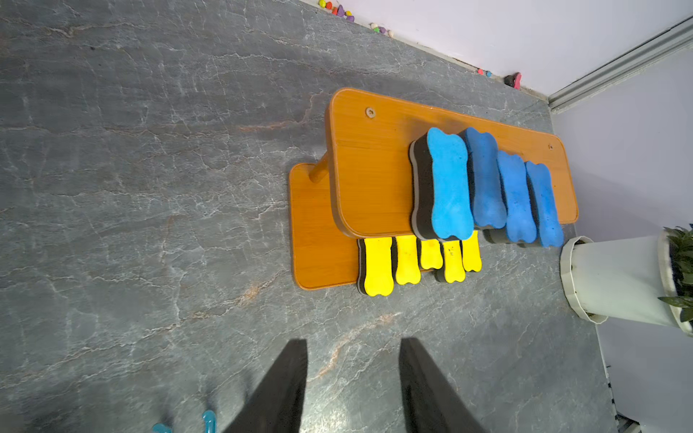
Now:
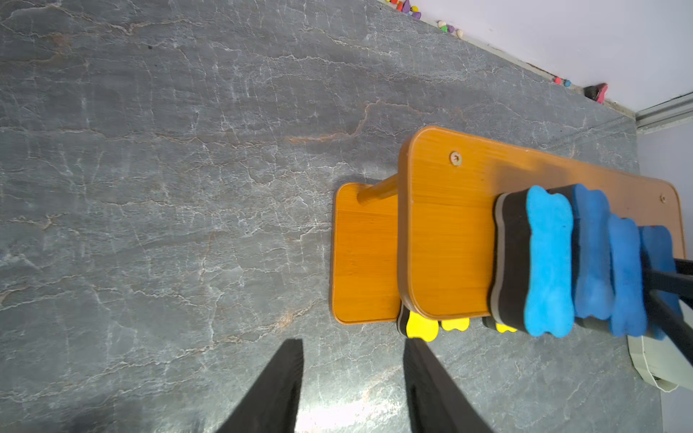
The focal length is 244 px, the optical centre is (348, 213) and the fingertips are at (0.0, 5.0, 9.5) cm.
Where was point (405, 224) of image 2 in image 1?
[332, 163]
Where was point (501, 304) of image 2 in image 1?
[418, 221]
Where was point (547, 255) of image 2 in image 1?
[447, 178]
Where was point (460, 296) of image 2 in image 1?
[385, 219]
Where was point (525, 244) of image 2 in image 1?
[429, 170]
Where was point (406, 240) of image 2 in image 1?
[334, 175]
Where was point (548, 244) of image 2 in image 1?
[447, 170]
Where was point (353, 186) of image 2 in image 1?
[303, 166]
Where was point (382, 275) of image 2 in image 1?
[340, 244]
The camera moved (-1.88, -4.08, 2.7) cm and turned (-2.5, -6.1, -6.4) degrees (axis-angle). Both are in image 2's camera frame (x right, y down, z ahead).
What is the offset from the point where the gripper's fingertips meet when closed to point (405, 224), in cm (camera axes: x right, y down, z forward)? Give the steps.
Match in image 1: (332, 163)
Lens distortion: small
Corrected for the turn = (332, 163) rotated by (2.5, 6.1, 6.4) degrees = (364, 152)
Disparity in y = 152 − 224 = -72 px
Pixels from centre = 152 − 213 = -61 px
Depth = (focal length × move down − pixels from centre × move ahead) ÷ disparity = (244 × (-4.08) − (-61) × 2.7) ÷ (-72) = (-995.52 − (-164.7)) ÷ (-72) = -830.82 ÷ (-72) = 11.5 cm
Right of the camera = (x − centre x) × depth ÷ focal length = (405 − 348) × 11.5 ÷ 244 = 2.7 cm
Down from the camera = (y − centre y) × depth ÷ focal length = (224 − 213) × 11.5 ÷ 244 = 0.5 cm
From the fingertips = (right, down, depth) − fingertips = (2.7, 0.5, 11.5) − (0.0, 5.0, 9.5) = (2.7, -4.5, 2.0) cm
Is that point where the fingertips would close? no
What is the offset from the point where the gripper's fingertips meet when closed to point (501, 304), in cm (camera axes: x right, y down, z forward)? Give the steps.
Match in image 1: (418, 221)
Lens distortion: small
Corrected for the turn = (418, 221) rotated by (2.5, 6.1, 6.4) degrees = (446, 220)
Disparity in y = 220 − 304 = -84 px
Pixels from centre = 220 − 213 = 7 px
Depth = (focal length × move down − pixels from centre × move ahead) ÷ disparity = (244 × (-4.08) − 7 × 2.7) ÷ (-84) = (-995.52 − 18.9) ÷ (-84) = -1014.42 ÷ (-84) = 12.1 cm
Right of the camera ≈ 7.6 cm
Down from the camera ≈ 4.2 cm
From the fingertips = (right, down, depth) − fingertips = (7.6, 4.2, 12.1) − (0.0, 5.0, 9.5) = (7.6, -0.8, 2.6) cm
Is that point where the fingertips would close? no
